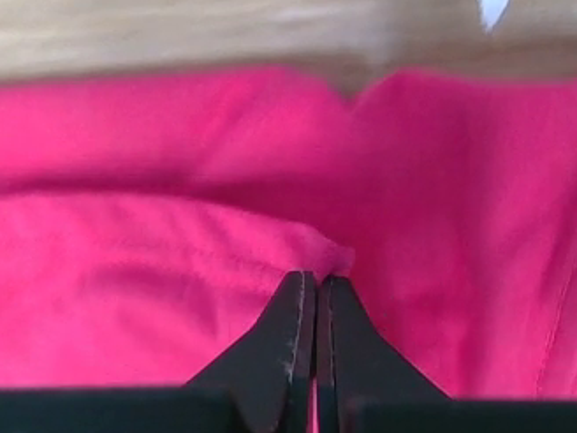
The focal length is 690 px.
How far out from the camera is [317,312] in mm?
118

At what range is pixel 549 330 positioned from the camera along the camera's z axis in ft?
0.49

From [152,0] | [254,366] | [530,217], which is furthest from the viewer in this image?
[152,0]

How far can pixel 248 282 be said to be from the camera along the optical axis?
0.603 ft

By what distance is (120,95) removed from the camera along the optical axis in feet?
0.62

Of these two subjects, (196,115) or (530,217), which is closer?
(530,217)

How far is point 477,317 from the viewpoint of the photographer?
162mm

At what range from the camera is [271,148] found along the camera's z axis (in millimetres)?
171

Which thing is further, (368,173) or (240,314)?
(240,314)

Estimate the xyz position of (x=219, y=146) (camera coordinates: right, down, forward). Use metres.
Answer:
(-0.018, -0.018, 0.179)

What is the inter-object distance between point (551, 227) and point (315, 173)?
0.06 meters

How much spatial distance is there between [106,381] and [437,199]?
4.61 inches

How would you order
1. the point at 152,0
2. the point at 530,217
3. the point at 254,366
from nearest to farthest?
the point at 254,366 < the point at 530,217 < the point at 152,0

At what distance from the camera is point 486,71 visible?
16.1cm

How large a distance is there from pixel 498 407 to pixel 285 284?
0.10 metres

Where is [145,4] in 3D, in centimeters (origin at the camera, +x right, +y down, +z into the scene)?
(-3.7, -5.6, 18.1)

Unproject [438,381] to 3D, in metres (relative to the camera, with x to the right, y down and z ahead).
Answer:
(0.039, 0.042, 0.176)

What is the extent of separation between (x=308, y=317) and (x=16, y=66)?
5.22 inches

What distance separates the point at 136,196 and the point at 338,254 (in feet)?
0.19

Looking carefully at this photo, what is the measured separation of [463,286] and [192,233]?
72mm

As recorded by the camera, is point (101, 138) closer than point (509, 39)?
No

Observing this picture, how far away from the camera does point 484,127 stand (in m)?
0.14

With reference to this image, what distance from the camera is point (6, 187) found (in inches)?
8.11
